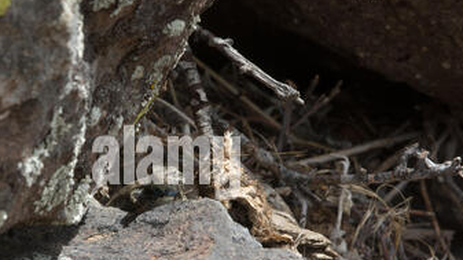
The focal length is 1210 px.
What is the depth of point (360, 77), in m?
0.962
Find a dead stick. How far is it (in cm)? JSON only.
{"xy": [359, 149], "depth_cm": 93.2}
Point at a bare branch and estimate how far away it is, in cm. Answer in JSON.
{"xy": [249, 66], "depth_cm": 76.1}
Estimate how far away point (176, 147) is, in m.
0.803
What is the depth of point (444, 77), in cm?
85.9
